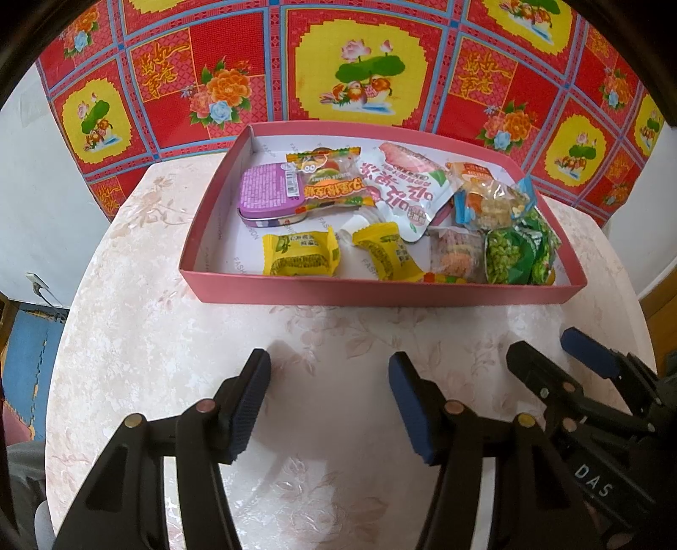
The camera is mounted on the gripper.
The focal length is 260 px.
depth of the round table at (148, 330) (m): 0.127
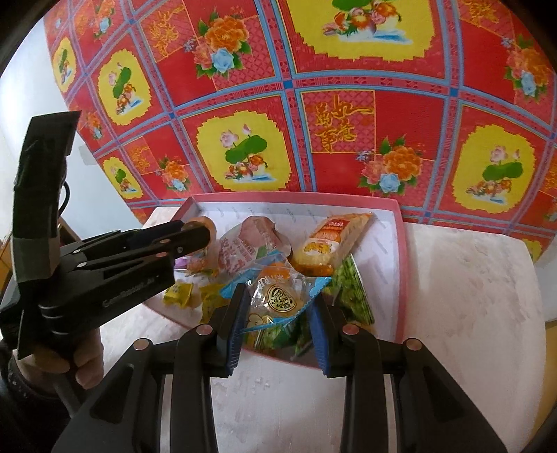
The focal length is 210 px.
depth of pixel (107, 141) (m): 0.261
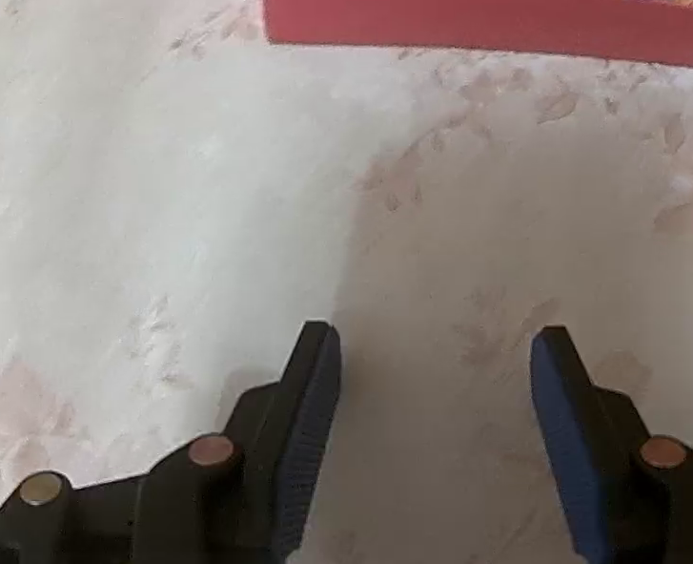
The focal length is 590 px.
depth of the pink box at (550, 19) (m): 0.158
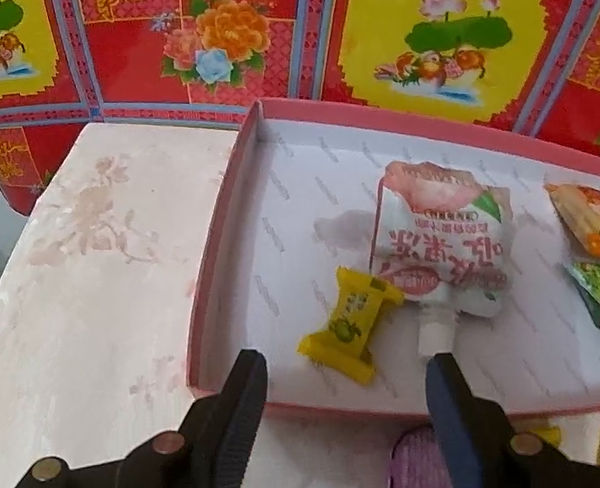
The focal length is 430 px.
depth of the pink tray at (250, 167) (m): 0.239
